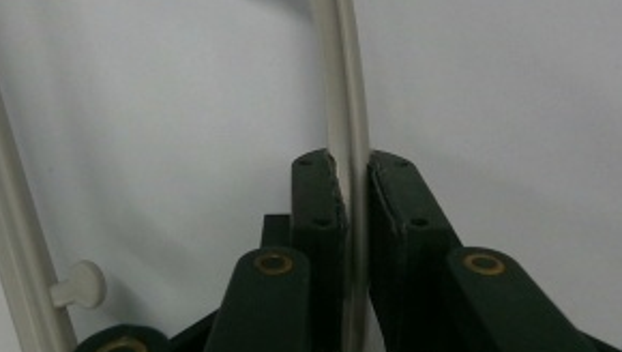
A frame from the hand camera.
For this image, determine the depth of point 618,46. Measure in mm.
about 121 millimeters
distance camera the thin rail located at 348,134
Measure in mm.
about 94 millimeters
Give me the depth of point 93,78. Measure in mm.
about 123 millimeters
How do point 43,127 and point 288,297 compare, which is closer to the camera?
point 288,297
So how far is the thin rail located at 348,134 from point 618,46? Measure in mm.
about 83 millimeters
Work out how far point 535,243 is from the camera's viewpoint. Measure in mm.
about 114 millimeters
How far back from the lens is point 161,84? Measure in mm.
about 123 millimeters
